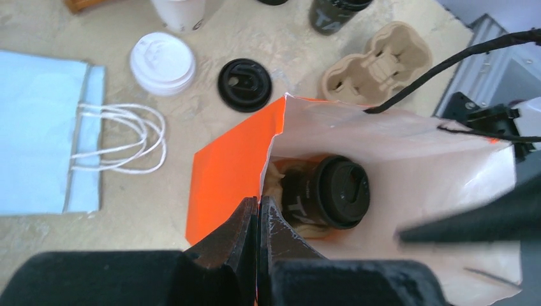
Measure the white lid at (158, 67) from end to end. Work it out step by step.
True size: about 9.0 cm
Edge pixels: (140, 86), (184, 42)
Size in pixels = sqrt((184 - 140)^2 + (86 - 42)^2) = 62 px
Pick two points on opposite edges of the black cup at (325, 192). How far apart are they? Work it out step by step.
True size: about 10.2 cm
Edge pixels: (282, 192), (369, 192)
Size in pixels = 369 - 282 = 87 px
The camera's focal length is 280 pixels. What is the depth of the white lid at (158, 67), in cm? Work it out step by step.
Distance from the camera = focal length * true size / size in pixels = 280 * 9.0 / 62 = 40.6 cm
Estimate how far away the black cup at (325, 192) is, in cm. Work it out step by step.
Distance from the camera = focal length * true size / size in pixels = 280 * 10.2 / 87 = 32.8 cm
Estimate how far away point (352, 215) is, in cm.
30.5
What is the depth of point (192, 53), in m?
0.432
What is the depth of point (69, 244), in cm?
36.3
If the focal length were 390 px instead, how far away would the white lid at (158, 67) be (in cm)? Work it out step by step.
Distance from the camera = focal length * true size / size in pixels = 390 * 9.0 / 62 = 56.6 cm
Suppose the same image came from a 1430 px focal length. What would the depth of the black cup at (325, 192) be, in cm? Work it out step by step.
Distance from the camera = focal length * true size / size in pixels = 1430 * 10.2 / 87 = 167.7 cm
